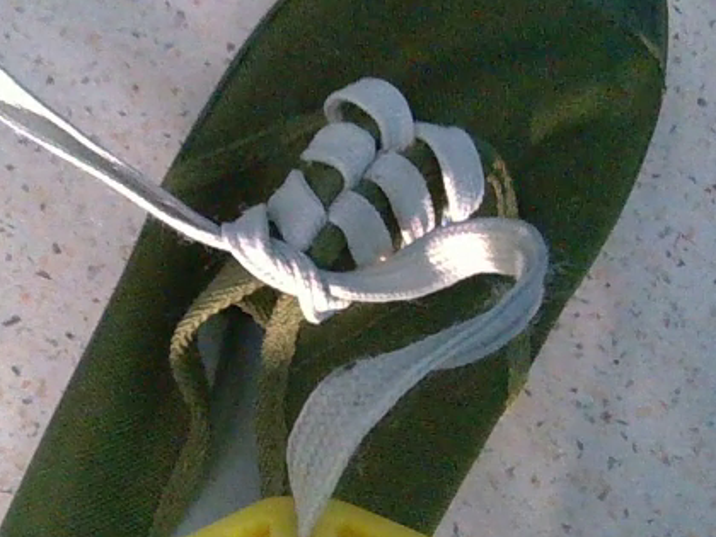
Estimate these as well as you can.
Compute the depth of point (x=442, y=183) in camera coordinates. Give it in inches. Close to 5.3 in.
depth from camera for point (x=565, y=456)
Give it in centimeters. Point (x=565, y=456) sits about 18.8 cm away.
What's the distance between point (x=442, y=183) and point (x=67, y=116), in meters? They're about 0.108 m apart.
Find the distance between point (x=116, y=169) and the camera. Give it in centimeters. About 11.9 cm from the camera.
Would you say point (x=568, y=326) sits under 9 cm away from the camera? No.
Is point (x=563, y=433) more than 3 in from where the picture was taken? Yes.
